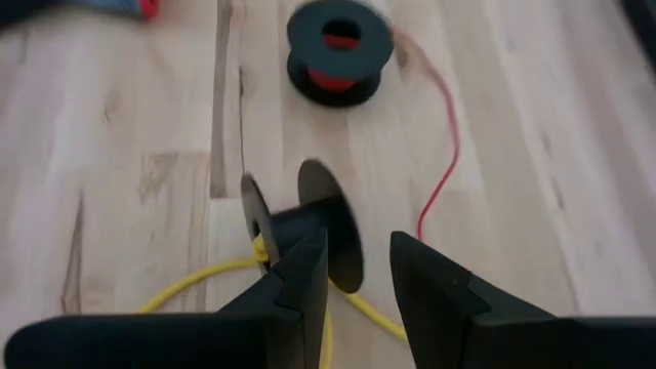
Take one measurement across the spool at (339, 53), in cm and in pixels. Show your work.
Physical size ≈ 6.2 cm
Endpoints: (289, 53), (391, 53)
Size in pixels = 391 − 289 = 102 px
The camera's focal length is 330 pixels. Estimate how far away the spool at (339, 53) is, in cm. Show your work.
Distance from the camera = focal length × physical size / size in pixels = 330 × 6.2 / 102 = 20.1 cm
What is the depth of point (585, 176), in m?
0.233
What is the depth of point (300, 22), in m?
0.205
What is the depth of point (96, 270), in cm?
16.9
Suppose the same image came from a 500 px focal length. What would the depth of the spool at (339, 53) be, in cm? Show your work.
Distance from the camera = focal length × physical size / size in pixels = 500 × 6.2 / 102 = 30.4 cm
